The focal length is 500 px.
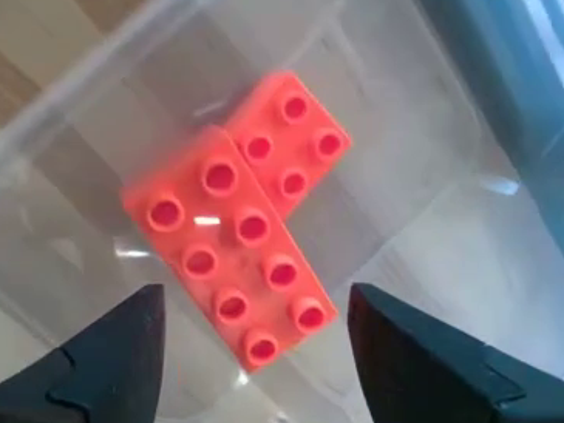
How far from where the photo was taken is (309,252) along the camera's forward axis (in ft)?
0.650

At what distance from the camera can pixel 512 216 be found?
0.231 meters

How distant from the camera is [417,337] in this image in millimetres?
82

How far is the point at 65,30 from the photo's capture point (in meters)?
0.147

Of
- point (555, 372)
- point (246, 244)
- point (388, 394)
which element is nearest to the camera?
point (388, 394)

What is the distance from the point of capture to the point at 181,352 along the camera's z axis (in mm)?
187

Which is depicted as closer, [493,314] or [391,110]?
[391,110]

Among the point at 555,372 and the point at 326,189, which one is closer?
the point at 326,189

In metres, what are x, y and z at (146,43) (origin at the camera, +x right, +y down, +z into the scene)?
(-0.044, -0.054, 0.157)

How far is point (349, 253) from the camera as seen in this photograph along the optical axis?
20.5 centimetres

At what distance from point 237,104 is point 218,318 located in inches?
3.01

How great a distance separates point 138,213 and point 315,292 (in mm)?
54

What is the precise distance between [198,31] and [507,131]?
0.423 feet

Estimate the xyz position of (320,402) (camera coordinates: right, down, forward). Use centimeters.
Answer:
(1.6, 8.2, 21.7)

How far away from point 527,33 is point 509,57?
0.050 feet

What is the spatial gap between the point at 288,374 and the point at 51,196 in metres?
0.118

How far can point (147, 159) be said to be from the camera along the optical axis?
0.165 m

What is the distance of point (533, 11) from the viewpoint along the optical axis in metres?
0.160

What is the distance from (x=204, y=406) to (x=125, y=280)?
0.063 m

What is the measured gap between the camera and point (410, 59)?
193 mm

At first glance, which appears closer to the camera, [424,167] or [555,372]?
[424,167]

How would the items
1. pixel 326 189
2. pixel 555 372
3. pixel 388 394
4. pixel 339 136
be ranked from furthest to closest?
pixel 555 372 > pixel 326 189 > pixel 339 136 > pixel 388 394

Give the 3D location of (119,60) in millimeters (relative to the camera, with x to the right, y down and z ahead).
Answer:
(-52, -48, 155)
